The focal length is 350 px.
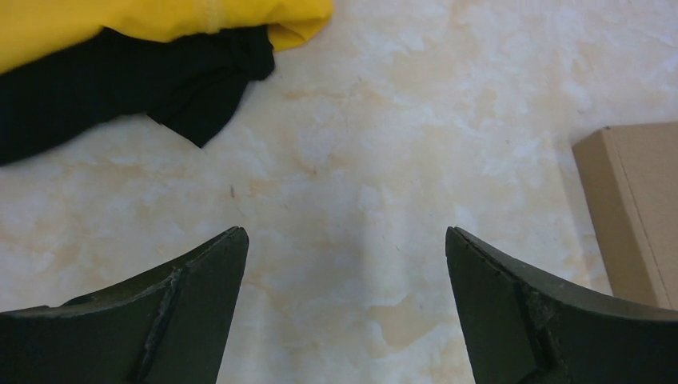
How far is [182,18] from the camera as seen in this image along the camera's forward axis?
0.185m

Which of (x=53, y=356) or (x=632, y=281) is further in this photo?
(x=632, y=281)

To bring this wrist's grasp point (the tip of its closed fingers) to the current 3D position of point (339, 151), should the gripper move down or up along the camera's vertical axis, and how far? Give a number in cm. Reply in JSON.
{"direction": "up", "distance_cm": 4.7}

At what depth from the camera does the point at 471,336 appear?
118 millimetres

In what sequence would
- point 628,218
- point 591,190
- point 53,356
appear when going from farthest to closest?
point 591,190, point 628,218, point 53,356

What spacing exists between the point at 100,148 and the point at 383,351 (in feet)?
0.752

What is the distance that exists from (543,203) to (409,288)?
0.109 metres

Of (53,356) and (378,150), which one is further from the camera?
(378,150)

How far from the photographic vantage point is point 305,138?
0.240 metres

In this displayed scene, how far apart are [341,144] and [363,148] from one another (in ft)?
0.050

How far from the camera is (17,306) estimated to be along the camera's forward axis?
20.5 cm

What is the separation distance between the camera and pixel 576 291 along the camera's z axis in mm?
83

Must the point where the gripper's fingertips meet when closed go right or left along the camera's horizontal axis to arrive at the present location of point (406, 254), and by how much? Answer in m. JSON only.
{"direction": "right", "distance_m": 0.039}

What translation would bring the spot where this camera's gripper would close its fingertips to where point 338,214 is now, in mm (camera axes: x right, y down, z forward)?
(-4, -5, 77)

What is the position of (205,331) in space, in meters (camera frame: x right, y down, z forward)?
(-0.043, 0.043, 0.105)

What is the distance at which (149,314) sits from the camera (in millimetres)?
76

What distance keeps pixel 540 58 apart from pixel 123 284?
0.987 ft

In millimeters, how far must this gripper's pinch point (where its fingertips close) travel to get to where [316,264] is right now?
74

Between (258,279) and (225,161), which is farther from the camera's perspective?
(225,161)

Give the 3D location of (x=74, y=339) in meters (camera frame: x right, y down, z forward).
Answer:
(-0.044, 0.024, 0.055)

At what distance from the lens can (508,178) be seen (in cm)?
23.6

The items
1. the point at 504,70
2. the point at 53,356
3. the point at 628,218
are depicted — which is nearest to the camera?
the point at 53,356

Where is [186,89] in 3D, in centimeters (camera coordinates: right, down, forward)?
(-10.4, -6.7, 22.5)

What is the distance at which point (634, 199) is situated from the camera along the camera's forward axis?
0.203 metres

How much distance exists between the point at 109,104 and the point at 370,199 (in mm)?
176

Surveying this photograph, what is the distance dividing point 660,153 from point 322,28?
24.2 cm

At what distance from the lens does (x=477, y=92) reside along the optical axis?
0.834ft
